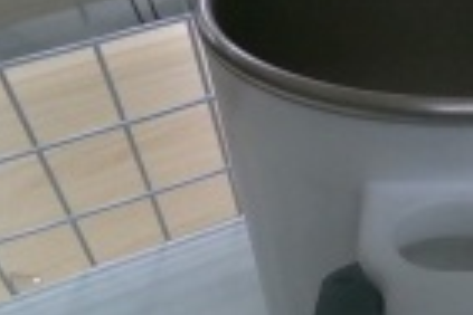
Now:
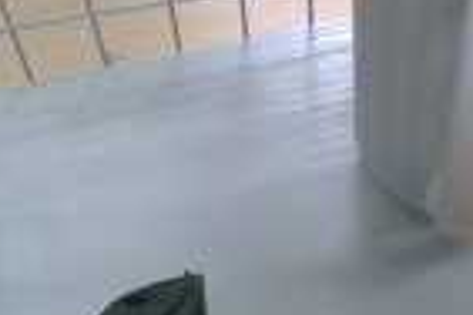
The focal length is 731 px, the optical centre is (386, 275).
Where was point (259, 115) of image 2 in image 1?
out of view
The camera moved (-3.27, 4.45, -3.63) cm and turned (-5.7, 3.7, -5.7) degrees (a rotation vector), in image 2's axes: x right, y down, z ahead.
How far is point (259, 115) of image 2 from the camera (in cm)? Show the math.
In image 1: out of view, so can't triangulate
Depth by eye ≈ 23.8 cm
